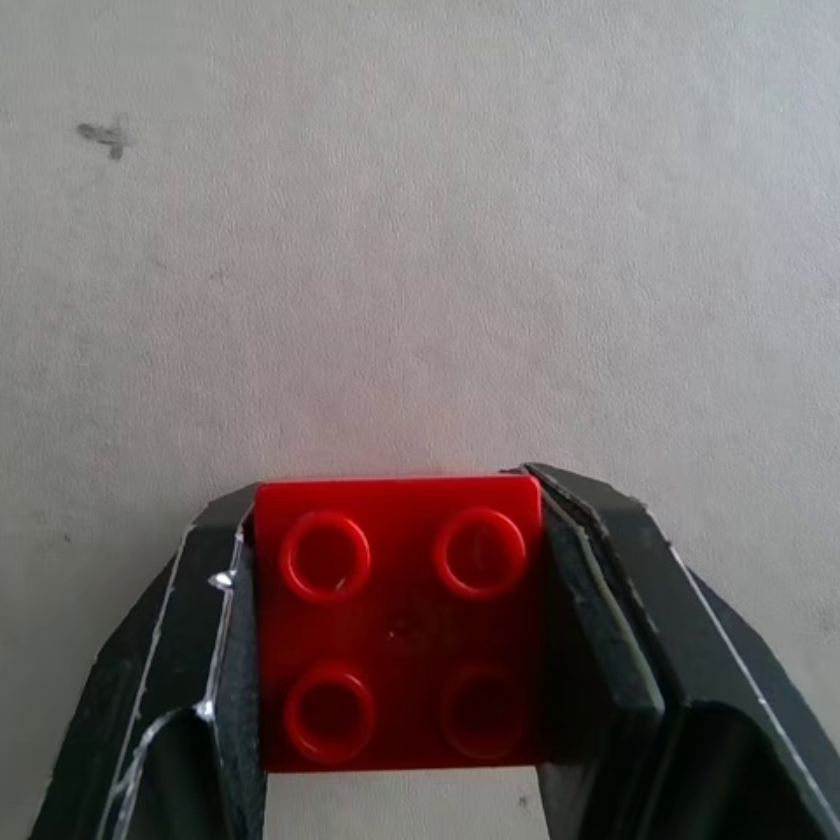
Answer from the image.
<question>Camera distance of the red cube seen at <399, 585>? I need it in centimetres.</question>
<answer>7.5</answer>
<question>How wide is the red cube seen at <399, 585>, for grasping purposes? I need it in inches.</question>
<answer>1.2</answer>
